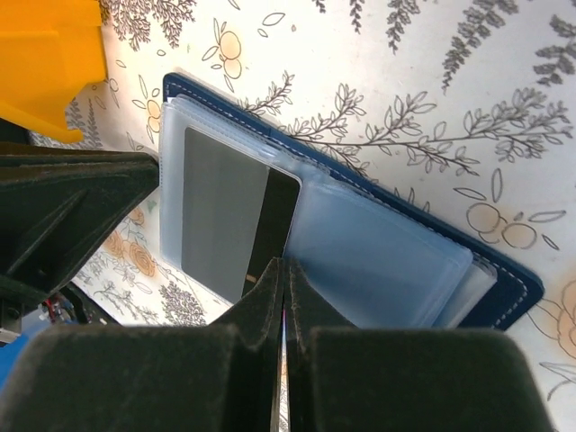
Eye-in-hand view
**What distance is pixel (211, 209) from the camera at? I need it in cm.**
about 16.5cm

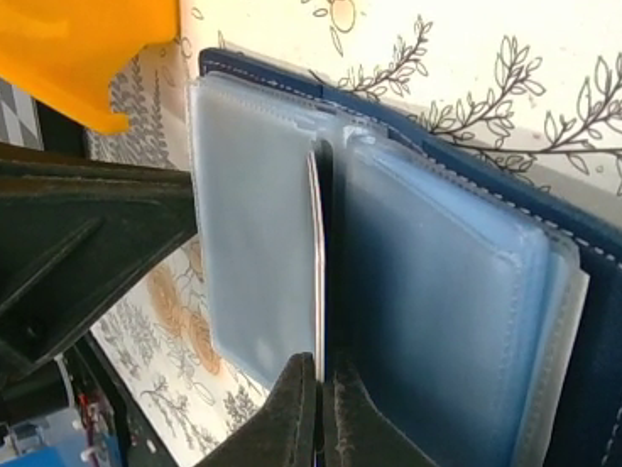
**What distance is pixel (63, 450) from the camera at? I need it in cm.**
about 80.3cm

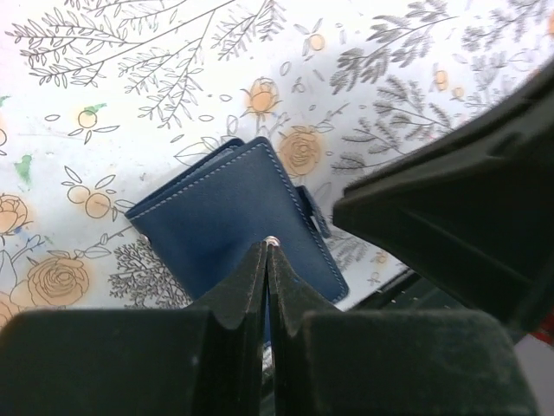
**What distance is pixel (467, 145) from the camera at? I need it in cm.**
about 12.3cm

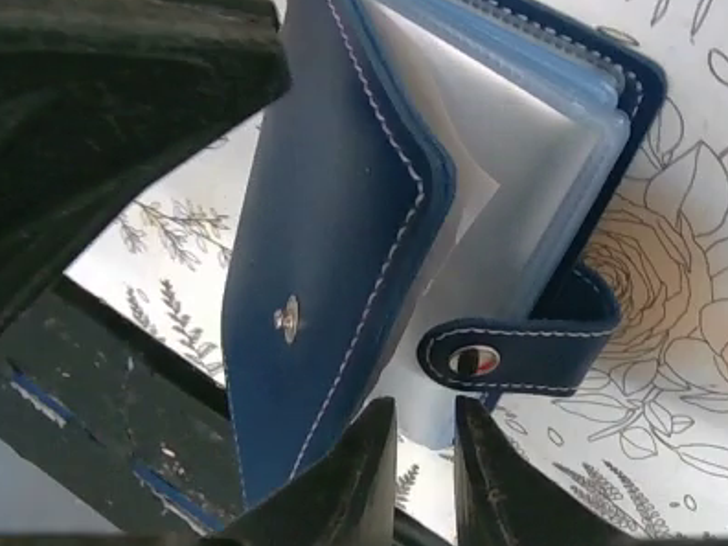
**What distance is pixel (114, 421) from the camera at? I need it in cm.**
about 29.6cm

